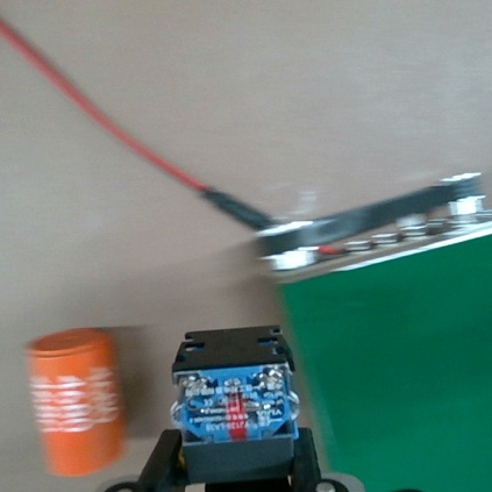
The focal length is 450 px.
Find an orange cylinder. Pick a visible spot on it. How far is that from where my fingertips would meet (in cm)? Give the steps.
Where the fingertips would meet: pixel (237, 454), depth ~ 16.4 cm
Orange cylinder: pixel (77, 396), depth ~ 25.9 cm
Ahead = object depth - fingertip depth = 25.9 - 16.4 = 9.5 cm
Right of the fingertips ~ -9.8 cm
Down from the fingertips ~ 0.2 cm
Straight-line distance = sqrt(ahead**2 + right**2 + down**2) = sqrt(9.5**2 + (-9.8)**2 + 0.2**2) = 13.7 cm
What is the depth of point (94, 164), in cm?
27.3
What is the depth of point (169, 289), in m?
0.29
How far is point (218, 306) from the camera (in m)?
0.29
